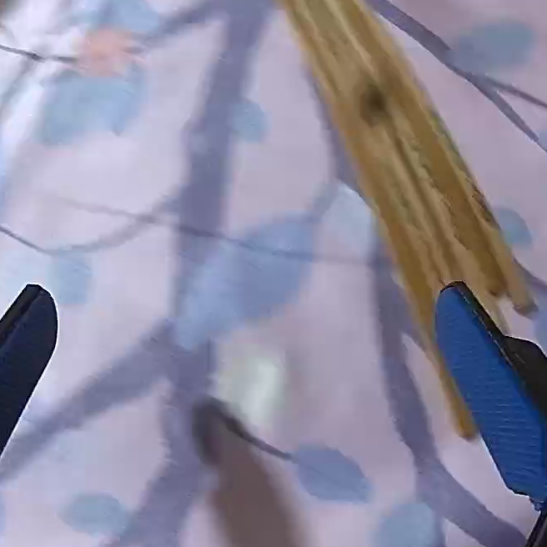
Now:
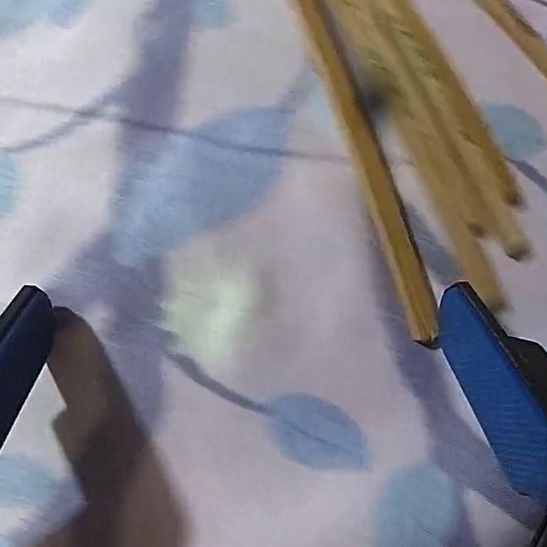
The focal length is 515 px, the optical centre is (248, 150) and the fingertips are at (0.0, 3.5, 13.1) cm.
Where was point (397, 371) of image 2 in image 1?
[397, 431]
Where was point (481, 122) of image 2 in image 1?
[477, 224]
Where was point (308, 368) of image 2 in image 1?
[326, 427]
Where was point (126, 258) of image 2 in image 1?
[184, 343]
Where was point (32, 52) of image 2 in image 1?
[93, 159]
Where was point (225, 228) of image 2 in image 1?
[264, 319]
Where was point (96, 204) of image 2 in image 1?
[158, 298]
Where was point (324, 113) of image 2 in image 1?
[346, 218]
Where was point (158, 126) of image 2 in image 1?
[208, 232]
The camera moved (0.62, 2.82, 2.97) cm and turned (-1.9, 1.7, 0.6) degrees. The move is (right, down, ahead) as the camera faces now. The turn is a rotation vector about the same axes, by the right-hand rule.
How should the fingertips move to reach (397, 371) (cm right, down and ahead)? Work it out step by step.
In image 1: (397, 431)
Lens distortion: too large to triangulate
Depth ≈ 11.2 cm
Right of the camera ≈ 3.6 cm
Down from the camera ≈ 5.3 cm
Offset = (right, down, depth) - fingertips = (3.6, 5.3, 11.2) - (0.0, 3.5, 13.1) = (3.6, 1.8, -1.9) cm
Would the fingertips close on that exact spot? maybe
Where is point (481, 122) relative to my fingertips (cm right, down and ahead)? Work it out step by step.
In image 1: (477, 224)
Lens distortion: too large to triangulate
Depth ≈ 14.1 cm
Right of the camera ≈ 6.9 cm
Down from the camera ≈ -0.8 cm
Offset = (right, down, depth) - fingertips = (6.9, -0.8, 14.1) - (0.0, 3.5, 13.1) = (6.9, -4.3, 1.0) cm
Would the fingertips close on that exact spot? no
